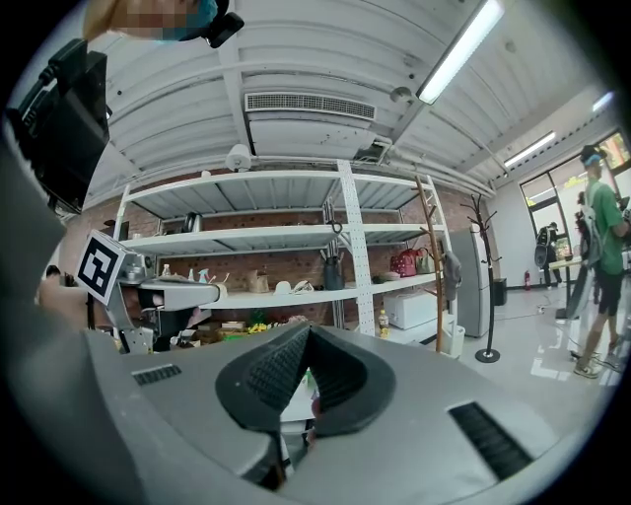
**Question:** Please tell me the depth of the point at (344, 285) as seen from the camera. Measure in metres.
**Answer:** 0.95 m.

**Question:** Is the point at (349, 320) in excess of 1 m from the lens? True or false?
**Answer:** True.

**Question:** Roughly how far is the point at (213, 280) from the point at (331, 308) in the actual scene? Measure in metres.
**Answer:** 1.27 m.

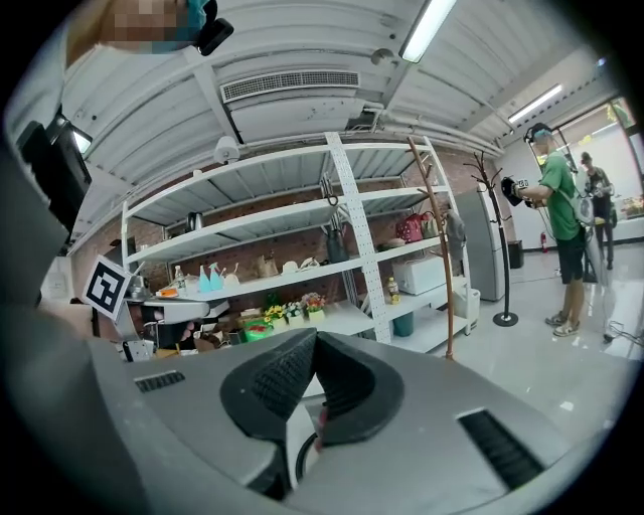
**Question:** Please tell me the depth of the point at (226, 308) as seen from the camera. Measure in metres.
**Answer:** 1.34 m.

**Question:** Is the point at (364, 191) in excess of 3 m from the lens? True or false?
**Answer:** False.

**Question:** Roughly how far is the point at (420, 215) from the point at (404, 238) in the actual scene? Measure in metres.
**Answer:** 0.34 m.

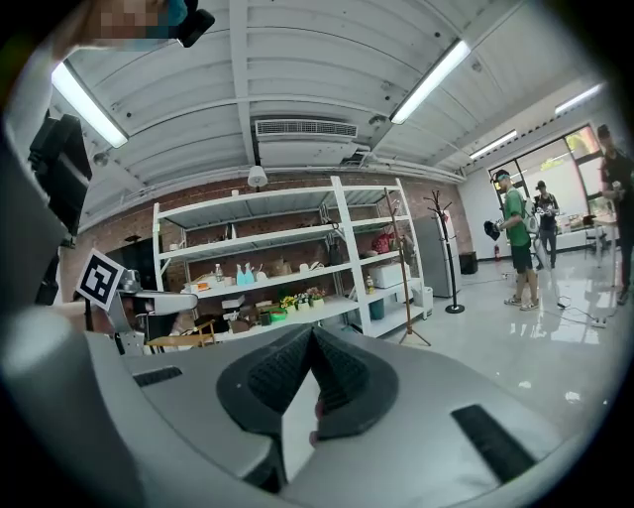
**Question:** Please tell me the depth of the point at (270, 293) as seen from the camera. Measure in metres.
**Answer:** 1.91 m.

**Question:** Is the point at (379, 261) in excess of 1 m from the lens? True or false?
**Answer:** True.

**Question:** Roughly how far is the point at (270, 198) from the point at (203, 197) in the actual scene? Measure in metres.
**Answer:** 1.18 m.

